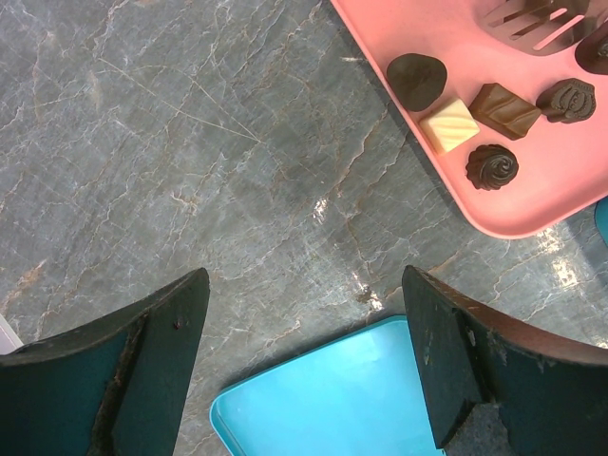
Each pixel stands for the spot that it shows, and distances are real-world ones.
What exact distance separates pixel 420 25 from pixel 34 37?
26.3cm

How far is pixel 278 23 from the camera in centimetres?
23.6

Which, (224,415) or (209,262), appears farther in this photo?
(224,415)

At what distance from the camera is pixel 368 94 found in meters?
0.238

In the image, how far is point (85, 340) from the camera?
78 mm

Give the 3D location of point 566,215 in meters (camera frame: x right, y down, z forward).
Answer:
(0.157, -0.009, 0.224)

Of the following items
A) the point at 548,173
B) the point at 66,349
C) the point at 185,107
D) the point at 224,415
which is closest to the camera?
the point at 66,349

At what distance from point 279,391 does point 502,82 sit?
0.873 ft

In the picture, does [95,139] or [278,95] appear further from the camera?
[95,139]

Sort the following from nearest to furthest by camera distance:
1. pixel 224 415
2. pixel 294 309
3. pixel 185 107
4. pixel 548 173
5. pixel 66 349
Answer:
pixel 66 349
pixel 548 173
pixel 185 107
pixel 294 309
pixel 224 415

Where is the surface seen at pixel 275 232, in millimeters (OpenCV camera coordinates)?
(-25, 2, 266)

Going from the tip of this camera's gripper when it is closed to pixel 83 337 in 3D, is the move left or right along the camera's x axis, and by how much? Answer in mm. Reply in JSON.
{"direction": "left", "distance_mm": 47}

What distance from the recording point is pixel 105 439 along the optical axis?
0.243 feet

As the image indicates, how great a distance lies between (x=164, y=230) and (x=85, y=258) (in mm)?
75

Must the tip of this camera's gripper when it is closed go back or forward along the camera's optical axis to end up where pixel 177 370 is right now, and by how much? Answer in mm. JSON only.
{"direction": "back", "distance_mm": 37}

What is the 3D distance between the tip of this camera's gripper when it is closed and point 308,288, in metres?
0.125

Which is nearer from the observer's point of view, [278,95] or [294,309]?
[278,95]

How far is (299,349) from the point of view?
0.930 feet

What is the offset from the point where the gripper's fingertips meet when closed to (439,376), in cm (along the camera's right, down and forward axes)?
(4.0, 2.4, -4.2)

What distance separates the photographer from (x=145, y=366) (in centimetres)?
9.1

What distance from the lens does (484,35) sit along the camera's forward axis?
0.720 ft

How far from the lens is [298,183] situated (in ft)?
0.841

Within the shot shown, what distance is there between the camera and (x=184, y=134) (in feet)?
0.852

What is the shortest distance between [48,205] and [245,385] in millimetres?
208

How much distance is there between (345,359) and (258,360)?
0.068m

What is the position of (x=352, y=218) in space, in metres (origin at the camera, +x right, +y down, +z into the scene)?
(0.030, -0.007, 0.256)

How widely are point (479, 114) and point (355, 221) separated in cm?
10.0
